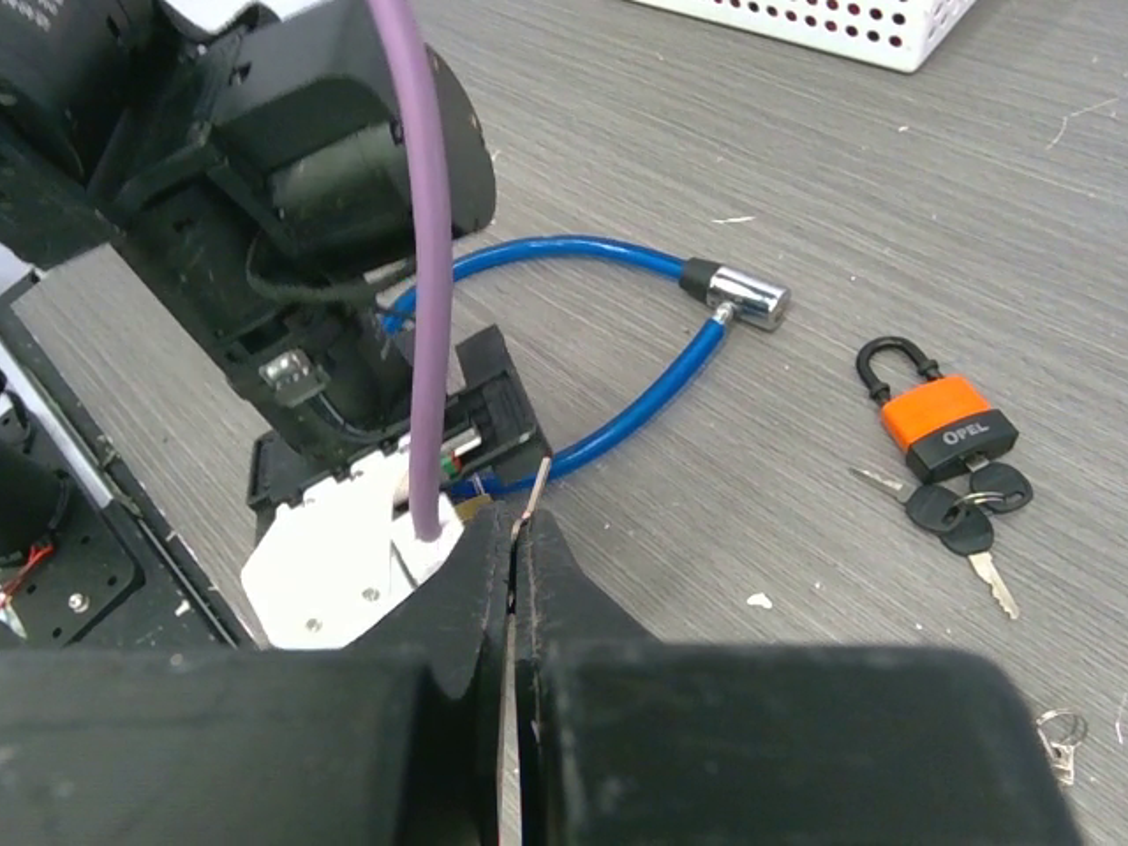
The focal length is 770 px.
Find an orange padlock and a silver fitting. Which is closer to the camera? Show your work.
Orange padlock: pixel (949, 427), depth ≈ 35.0 cm
Silver fitting: pixel (762, 298), depth ≈ 41.2 cm
Depths: 35.0 < 41.2
Closer: orange padlock
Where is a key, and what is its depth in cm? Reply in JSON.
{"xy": [933, 510], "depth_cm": 34.8}
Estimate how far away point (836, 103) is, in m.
0.499
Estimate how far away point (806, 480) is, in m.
0.379
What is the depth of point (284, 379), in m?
0.256
